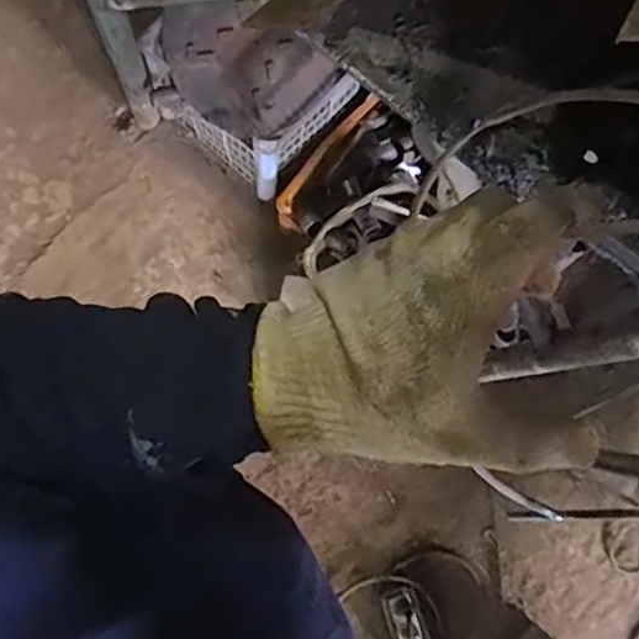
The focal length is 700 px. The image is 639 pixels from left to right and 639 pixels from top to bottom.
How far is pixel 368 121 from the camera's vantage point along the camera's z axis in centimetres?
127.5

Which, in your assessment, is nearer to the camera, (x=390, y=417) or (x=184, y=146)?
(x=390, y=417)

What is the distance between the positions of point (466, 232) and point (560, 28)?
272 mm

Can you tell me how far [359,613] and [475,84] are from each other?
41.00 inches

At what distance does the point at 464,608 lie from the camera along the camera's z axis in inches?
50.22

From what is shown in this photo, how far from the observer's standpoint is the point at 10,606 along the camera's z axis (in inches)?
8.54

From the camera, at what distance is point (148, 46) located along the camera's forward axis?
3.669ft

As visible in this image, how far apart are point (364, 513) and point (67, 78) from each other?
104.2cm

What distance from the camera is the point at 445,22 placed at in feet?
1.591

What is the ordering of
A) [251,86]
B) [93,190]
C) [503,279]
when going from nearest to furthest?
[503,279], [251,86], [93,190]

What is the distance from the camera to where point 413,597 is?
1245 mm

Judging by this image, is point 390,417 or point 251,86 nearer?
point 390,417

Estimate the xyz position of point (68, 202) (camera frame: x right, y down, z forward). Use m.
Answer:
(-0.495, -0.231, 1.333)

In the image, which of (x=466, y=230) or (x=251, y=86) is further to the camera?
(x=251, y=86)

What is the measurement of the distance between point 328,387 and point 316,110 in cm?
91.9

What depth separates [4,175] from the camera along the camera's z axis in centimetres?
133.4

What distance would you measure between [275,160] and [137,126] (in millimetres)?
343

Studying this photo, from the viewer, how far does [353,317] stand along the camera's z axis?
302 mm

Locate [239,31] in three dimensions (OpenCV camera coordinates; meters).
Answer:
(-0.138, -0.501, 1.156)

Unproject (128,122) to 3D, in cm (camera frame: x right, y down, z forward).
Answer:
(-38.6, -39.9, 135.8)

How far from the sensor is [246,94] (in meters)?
1.191

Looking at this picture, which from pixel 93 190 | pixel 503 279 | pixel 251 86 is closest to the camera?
pixel 503 279

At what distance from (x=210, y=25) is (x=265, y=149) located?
248 millimetres
